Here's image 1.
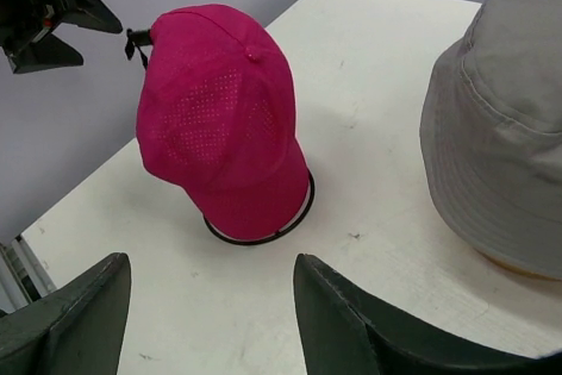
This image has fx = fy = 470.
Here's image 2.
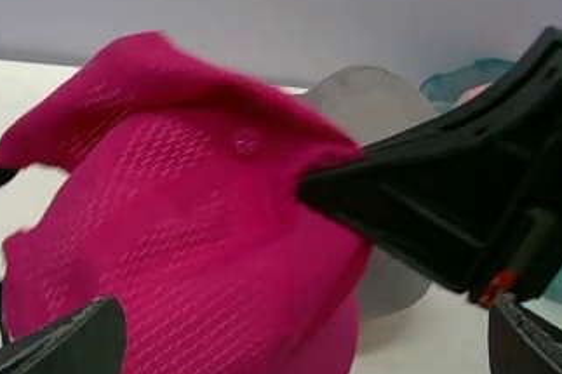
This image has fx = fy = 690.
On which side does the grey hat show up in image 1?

right

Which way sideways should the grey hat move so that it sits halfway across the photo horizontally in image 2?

left

